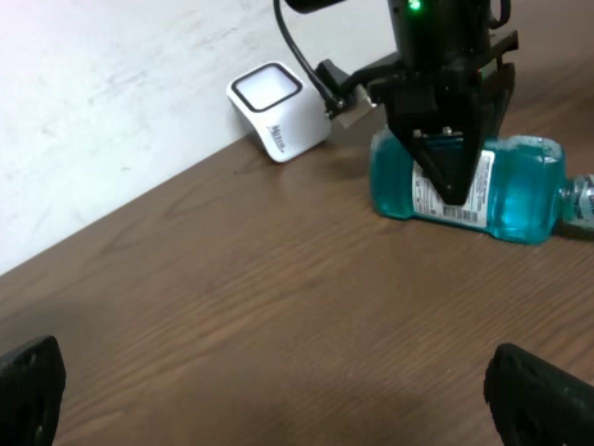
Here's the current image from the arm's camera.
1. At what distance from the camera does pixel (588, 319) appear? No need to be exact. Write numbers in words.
twenty-four centimetres
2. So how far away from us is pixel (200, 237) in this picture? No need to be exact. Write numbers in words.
forty-five centimetres
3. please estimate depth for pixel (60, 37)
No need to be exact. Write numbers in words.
forty-eight centimetres
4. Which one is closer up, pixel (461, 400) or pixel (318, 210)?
pixel (461, 400)
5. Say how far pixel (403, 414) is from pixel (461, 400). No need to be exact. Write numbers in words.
three centimetres
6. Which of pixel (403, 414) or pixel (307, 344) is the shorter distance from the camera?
pixel (403, 414)
